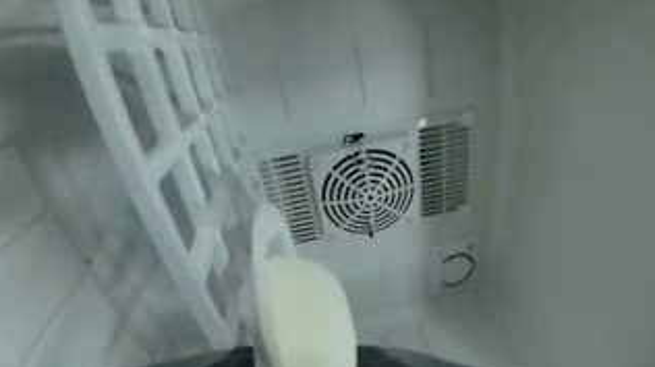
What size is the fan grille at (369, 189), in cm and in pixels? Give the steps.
Physical size ≈ 8.1 cm
Edge pixels: (323, 213), (409, 170)
Size in pixels = √((409 - 323)² + (213 - 170)²) = 96 px
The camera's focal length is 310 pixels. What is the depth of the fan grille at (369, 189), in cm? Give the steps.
Distance from the camera = focal length × physical size / size in pixels = 310 × 8.1 / 96 = 26.2 cm
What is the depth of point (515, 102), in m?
0.224
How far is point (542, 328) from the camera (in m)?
0.235
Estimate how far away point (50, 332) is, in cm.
17.3
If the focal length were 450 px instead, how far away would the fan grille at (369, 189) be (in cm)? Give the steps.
Distance from the camera = focal length × physical size / size in pixels = 450 × 8.1 / 96 = 38.0 cm
